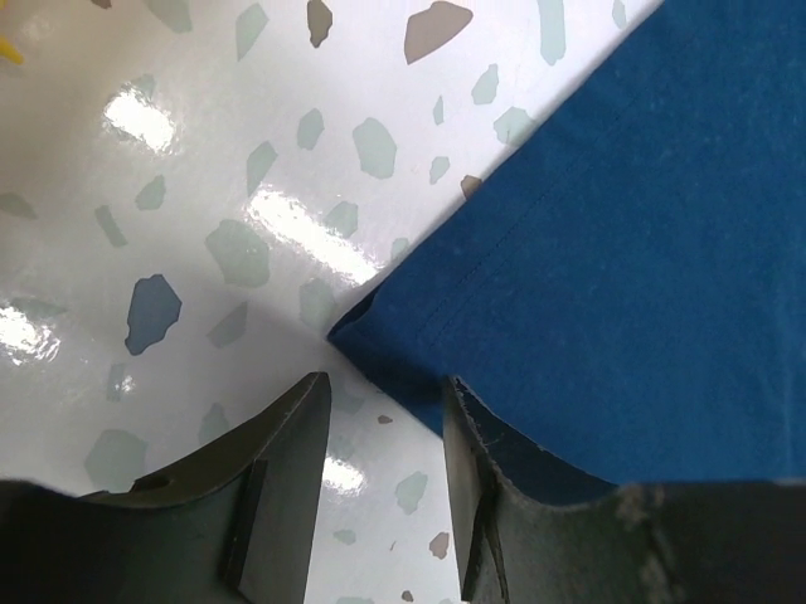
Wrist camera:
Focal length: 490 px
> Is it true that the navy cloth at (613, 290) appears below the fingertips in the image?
No
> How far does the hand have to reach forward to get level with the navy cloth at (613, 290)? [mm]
Approximately 52 mm
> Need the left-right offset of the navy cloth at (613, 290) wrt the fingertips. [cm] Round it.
Right: 9 cm
